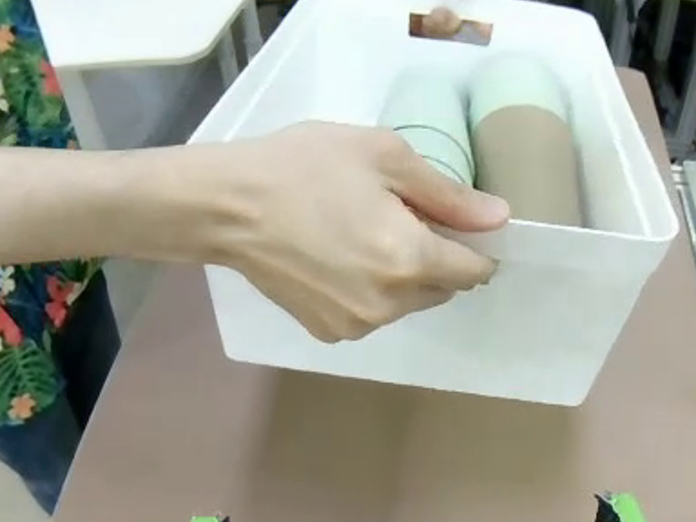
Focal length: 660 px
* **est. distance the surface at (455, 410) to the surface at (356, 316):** 33 centimetres.
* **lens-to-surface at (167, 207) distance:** 27 centimetres.
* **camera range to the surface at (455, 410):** 58 centimetres.
